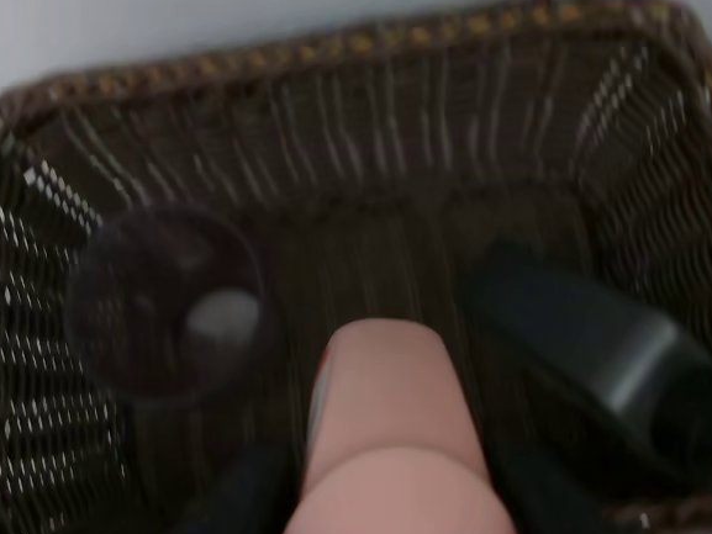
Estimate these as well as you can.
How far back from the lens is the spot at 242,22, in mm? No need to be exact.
414
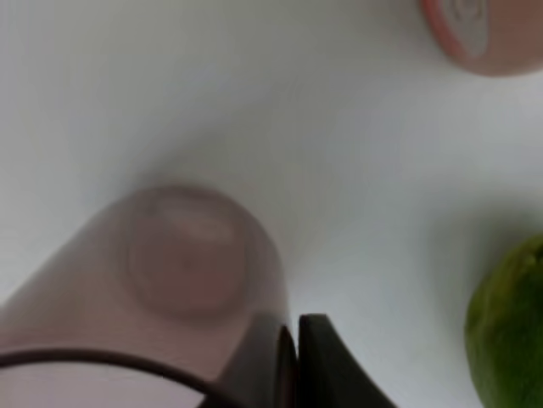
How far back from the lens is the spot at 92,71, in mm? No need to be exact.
156
